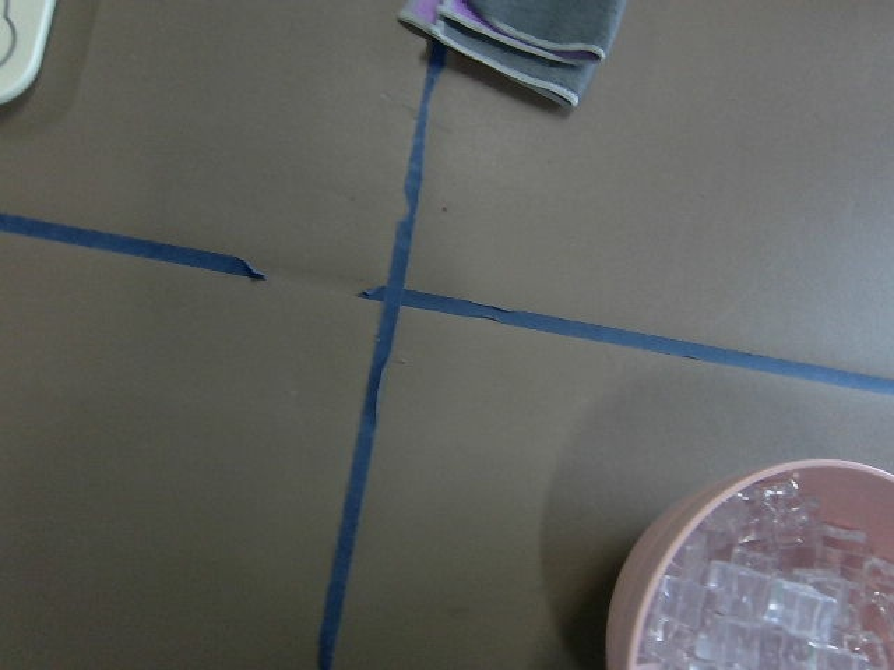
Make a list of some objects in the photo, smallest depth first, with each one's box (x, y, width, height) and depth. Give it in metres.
1. clear plastic ice cube: [696, 617, 65, 52], 0.326 m
2. clear plastic ice cube: [641, 614, 55, 53], 0.328 m
3. clear plastic ice cube: [705, 561, 67, 59], 0.330 m
4. clear plastic ice cube: [652, 575, 55, 55], 0.332 m
5. clear plastic ice cube: [764, 578, 76, 64], 0.338 m
6. pink bowl: [606, 459, 288, 211], 0.342 m
7. clear plastic ice cube: [668, 529, 40, 52], 0.346 m
8. blue tape: [0, 214, 265, 65], 0.357 m
9. clear plastic ice cube: [729, 542, 49, 32], 0.357 m
10. white plastic tray: [0, 0, 56, 103], 0.357 m
11. clear plastic ice cube: [774, 498, 47, 48], 0.362 m
12. clear plastic ice cube: [819, 523, 48, 28], 0.365 m
13. blue tape: [318, 42, 128, 628], 0.378 m
14. blue tape: [362, 288, 532, 107], 0.392 m
15. gray cloth: [436, 20, 162, 86], 0.400 m

